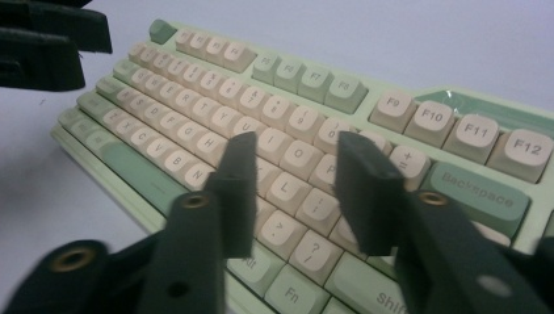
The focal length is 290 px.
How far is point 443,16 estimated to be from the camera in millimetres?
224

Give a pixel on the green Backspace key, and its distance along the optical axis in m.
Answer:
[479,191], 0.112 m

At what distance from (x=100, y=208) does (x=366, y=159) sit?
7.46 inches

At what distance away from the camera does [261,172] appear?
0.15 meters

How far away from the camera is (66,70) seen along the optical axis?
0.13 meters

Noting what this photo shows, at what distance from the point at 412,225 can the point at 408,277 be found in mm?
14

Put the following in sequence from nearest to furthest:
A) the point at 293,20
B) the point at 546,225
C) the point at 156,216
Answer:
the point at 546,225 → the point at 156,216 → the point at 293,20

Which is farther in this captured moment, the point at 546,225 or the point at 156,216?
the point at 156,216

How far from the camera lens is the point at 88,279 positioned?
0.05m

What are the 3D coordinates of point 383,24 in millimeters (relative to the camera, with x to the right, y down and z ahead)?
(89, -110, 235)

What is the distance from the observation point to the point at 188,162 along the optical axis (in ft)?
0.53

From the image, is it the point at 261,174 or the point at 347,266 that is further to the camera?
the point at 261,174

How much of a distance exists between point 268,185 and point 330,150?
0.04 m

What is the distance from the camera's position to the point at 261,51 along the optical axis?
0.662 ft

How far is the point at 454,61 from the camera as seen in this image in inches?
7.76

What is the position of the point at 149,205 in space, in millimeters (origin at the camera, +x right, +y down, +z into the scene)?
(-72, 27, 160)

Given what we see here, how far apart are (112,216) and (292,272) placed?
0.14 metres

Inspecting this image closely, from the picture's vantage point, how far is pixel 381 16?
24.2 centimetres
